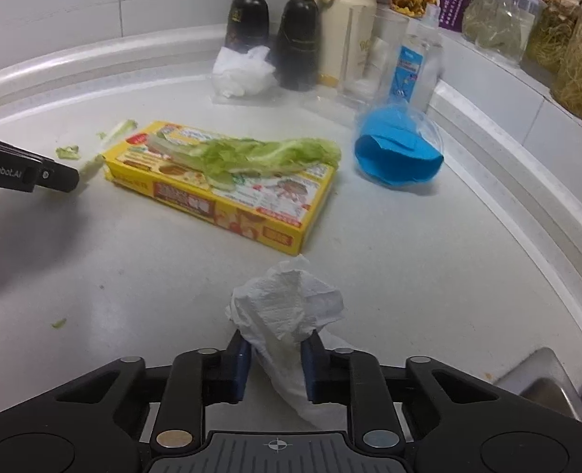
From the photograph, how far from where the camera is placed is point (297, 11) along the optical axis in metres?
0.326

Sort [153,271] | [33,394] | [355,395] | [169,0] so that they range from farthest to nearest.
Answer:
[169,0]
[153,271]
[33,394]
[355,395]

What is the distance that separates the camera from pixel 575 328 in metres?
0.198

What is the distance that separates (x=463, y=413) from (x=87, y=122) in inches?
14.95

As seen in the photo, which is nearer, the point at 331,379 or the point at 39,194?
the point at 331,379

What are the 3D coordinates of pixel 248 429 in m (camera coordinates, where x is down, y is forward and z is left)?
(0.085, 0.140, 0.018)

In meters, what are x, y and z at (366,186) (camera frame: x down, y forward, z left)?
(-0.040, 0.275, -0.060)

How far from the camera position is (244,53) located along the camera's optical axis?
1.125ft

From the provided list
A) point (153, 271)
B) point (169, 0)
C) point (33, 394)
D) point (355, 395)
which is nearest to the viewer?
point (355, 395)

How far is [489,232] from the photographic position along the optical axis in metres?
0.260

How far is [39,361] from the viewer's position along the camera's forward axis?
14.2 cm

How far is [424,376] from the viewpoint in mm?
78

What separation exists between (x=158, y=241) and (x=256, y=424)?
4.96 inches

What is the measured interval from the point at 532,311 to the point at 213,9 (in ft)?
1.453

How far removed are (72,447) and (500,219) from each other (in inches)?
12.73

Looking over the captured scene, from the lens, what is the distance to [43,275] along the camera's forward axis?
0.180 m

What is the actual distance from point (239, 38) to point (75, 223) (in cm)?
25.7

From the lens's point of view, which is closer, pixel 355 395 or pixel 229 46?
pixel 355 395

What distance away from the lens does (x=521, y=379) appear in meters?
0.163

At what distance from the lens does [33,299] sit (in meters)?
0.167

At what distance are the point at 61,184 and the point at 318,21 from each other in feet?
1.019

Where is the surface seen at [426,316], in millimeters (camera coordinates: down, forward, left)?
(47, 195, -80)
